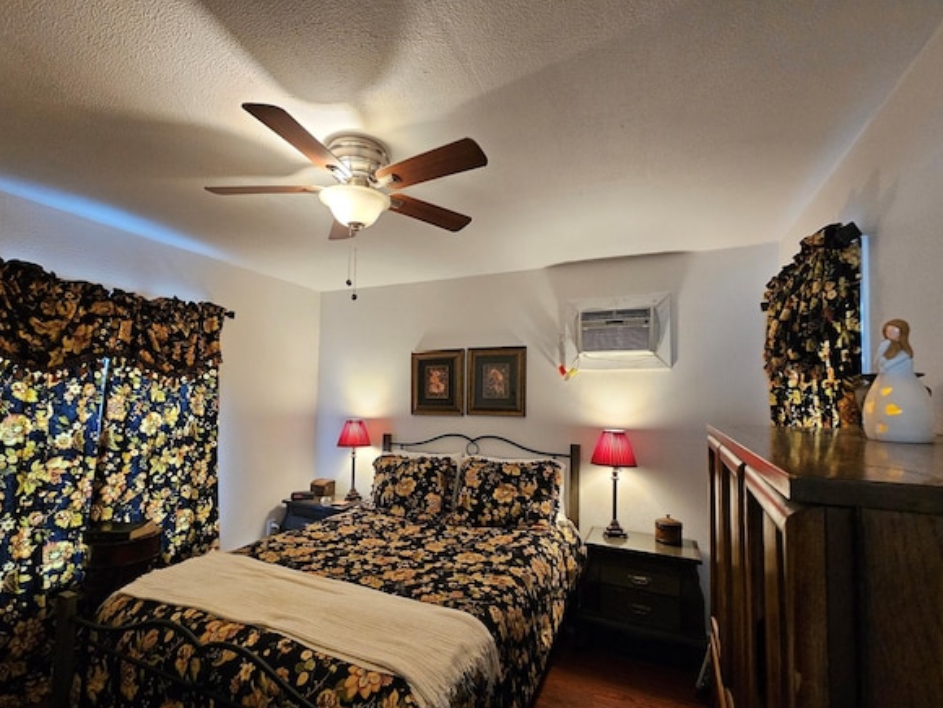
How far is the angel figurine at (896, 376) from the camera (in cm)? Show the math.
Endpoints: (897, 318), (897, 442)
Real size ≈ 25.7 cm
Size in the image = 442 − 318 = 124 px
Focal length ≈ 440 px
Depth = focal length × real size ÷ size in the image = 440 × 25.7 ÷ 124 = 91.2 cm
